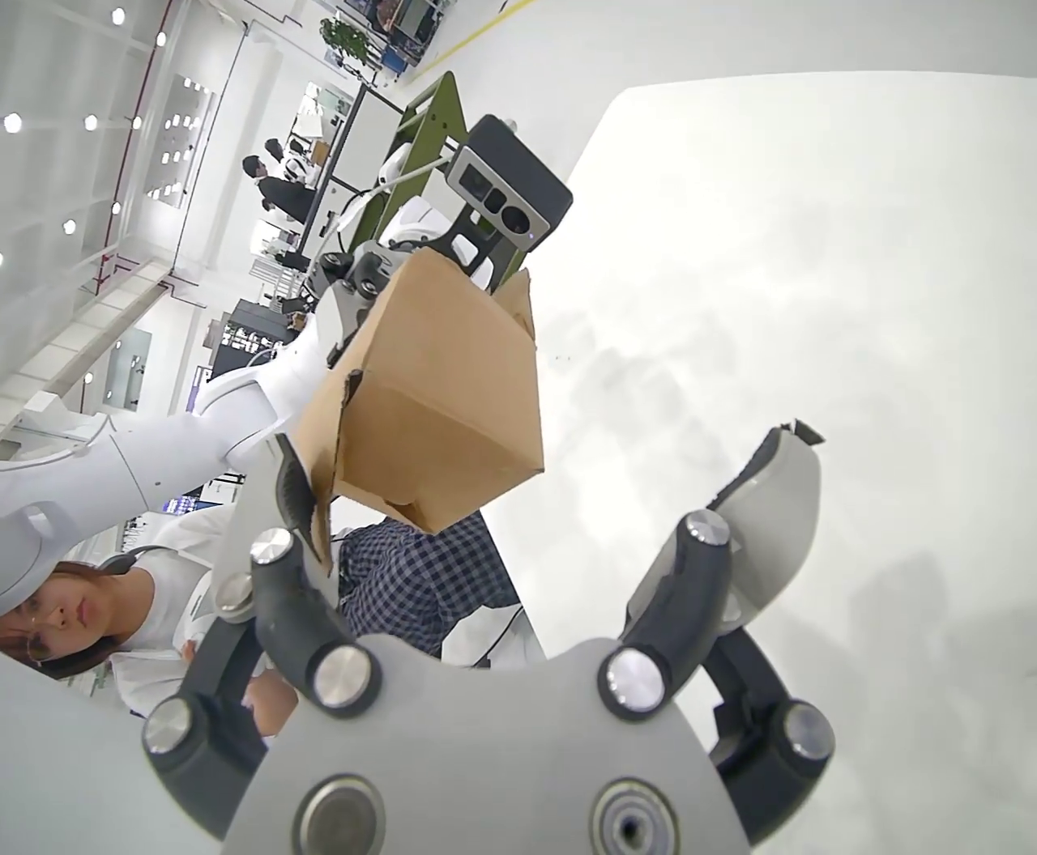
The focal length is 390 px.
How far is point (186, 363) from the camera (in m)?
5.120
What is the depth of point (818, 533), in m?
0.249
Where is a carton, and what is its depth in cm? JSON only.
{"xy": [442, 396], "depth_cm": 13.9}
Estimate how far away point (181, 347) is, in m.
5.104
